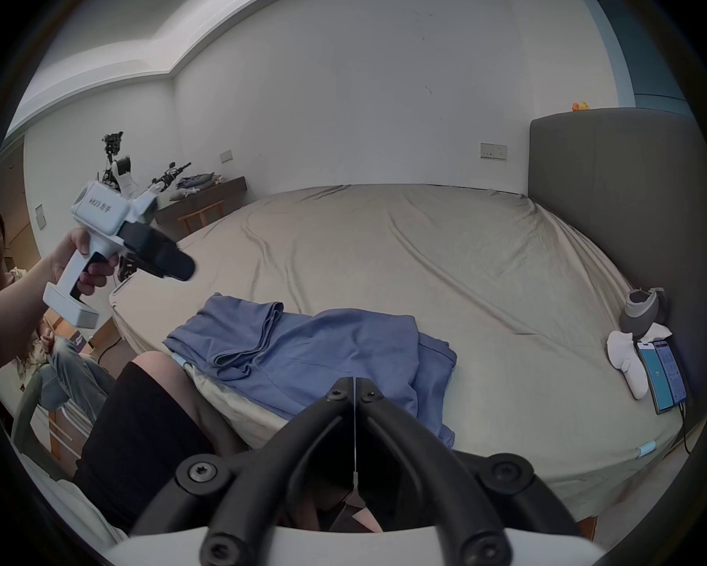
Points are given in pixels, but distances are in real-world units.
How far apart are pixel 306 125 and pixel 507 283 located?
5.294 feet

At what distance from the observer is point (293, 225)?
0.828 meters

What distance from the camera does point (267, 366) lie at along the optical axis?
24.8cm

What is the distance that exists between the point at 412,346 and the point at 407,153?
4.506ft

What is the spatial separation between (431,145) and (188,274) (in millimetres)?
1434

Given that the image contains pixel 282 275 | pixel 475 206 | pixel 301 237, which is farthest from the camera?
pixel 475 206

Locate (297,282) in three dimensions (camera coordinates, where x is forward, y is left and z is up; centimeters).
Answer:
(47.1, 12.3, 0.2)

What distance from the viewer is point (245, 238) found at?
799 mm

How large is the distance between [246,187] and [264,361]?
2.013 meters

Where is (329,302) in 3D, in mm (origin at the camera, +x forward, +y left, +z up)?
(396, 44, -36)

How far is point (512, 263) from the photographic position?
0.425 meters

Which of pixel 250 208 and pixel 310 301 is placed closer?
pixel 310 301

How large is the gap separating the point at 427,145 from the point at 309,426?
1.505m

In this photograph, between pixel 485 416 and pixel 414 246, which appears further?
pixel 414 246

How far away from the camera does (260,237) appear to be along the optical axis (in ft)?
2.561

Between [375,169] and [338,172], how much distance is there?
26.7 cm

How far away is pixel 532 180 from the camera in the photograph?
0.928 metres

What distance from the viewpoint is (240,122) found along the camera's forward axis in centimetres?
140.4

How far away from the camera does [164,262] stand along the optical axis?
0.209m

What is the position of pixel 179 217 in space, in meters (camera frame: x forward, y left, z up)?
(1.450, 1.494, 0.572)

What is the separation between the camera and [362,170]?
1.396 m

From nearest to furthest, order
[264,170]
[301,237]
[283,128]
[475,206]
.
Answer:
1. [301,237]
2. [475,206]
3. [283,128]
4. [264,170]
